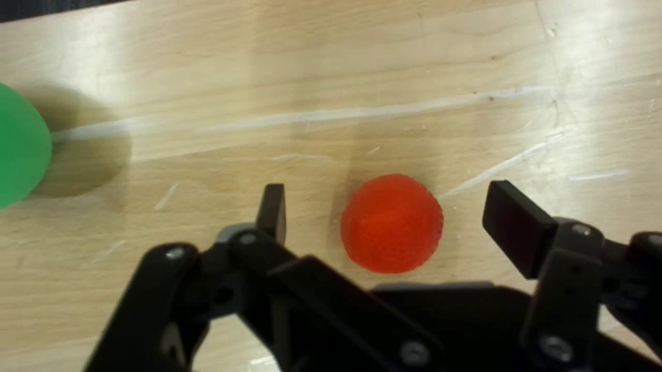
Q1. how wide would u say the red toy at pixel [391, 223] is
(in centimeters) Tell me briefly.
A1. Approximately 4 centimeters.

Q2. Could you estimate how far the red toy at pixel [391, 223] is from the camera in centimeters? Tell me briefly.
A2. 15 centimeters.

